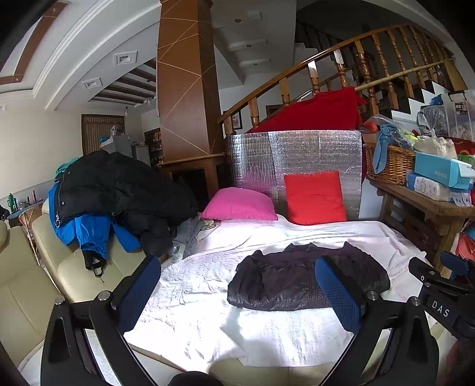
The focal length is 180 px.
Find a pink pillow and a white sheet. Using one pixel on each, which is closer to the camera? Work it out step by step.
Pink pillow: pixel (231, 202), depth ≈ 94.5 cm
White sheet: pixel (188, 323), depth ≈ 43.7 cm
Compare the depths: 43.7 < 94.5
Answer: white sheet
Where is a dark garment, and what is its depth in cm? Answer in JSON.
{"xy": [272, 282], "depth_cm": 51.0}
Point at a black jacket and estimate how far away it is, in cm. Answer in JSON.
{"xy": [116, 184], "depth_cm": 60.1}
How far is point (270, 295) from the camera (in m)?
0.454
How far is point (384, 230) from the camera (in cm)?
73.9
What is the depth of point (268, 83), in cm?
114.4
